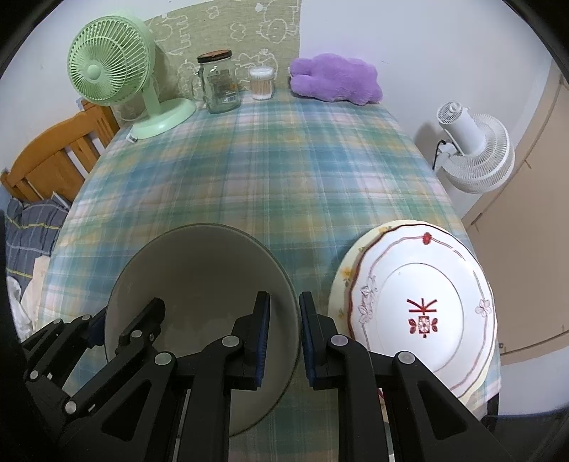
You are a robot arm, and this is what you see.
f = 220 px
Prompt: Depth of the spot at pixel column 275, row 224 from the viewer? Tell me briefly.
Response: Roughly 25.4 centimeters.

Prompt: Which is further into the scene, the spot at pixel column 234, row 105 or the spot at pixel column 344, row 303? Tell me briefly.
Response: the spot at pixel column 234, row 105

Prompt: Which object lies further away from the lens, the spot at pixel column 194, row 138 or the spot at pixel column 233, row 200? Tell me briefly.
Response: The spot at pixel column 194, row 138, I'd say.

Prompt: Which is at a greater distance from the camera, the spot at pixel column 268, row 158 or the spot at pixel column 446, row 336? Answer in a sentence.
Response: It's the spot at pixel column 268, row 158.

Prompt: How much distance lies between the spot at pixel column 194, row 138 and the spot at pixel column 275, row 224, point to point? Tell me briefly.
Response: 25.3 centimeters

